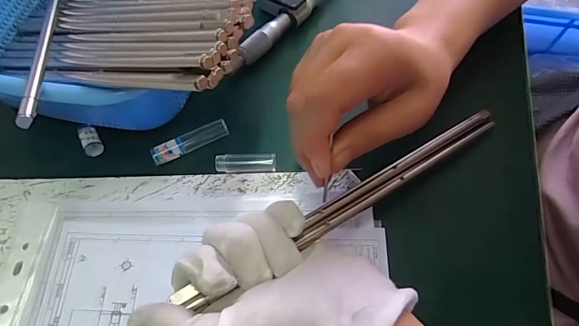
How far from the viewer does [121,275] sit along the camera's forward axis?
0.800 feet

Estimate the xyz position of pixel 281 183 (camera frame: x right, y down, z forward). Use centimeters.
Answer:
(-0.6, 1.5, 27.5)

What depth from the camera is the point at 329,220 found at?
0.228 meters

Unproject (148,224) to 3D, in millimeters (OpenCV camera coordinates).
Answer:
(-94, 41, 258)

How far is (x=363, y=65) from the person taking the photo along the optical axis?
179 mm

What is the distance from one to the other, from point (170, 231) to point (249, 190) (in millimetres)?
60

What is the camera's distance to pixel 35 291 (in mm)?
239

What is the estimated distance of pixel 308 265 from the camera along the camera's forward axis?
19.2cm

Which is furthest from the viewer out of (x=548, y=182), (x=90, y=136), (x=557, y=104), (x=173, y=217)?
(x=557, y=104)

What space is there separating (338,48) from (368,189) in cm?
9.2

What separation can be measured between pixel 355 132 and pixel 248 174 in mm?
106

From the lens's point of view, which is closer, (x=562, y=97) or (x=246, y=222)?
(x=246, y=222)

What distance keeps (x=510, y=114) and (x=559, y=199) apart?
86 millimetres

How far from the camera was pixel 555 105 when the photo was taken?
372mm

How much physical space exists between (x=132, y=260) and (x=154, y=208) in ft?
0.119

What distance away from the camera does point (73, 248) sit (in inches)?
9.82

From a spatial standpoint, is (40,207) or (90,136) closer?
(40,207)

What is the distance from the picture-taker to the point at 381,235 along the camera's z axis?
0.248m

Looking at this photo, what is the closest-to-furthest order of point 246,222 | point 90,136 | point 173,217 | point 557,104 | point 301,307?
point 301,307 → point 246,222 → point 173,217 → point 90,136 → point 557,104

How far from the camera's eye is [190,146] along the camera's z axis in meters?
0.288

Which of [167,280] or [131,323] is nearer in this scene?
[131,323]

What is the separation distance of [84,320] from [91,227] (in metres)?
0.058

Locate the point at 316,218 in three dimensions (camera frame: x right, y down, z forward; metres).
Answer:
(0.016, 0.032, 0.228)
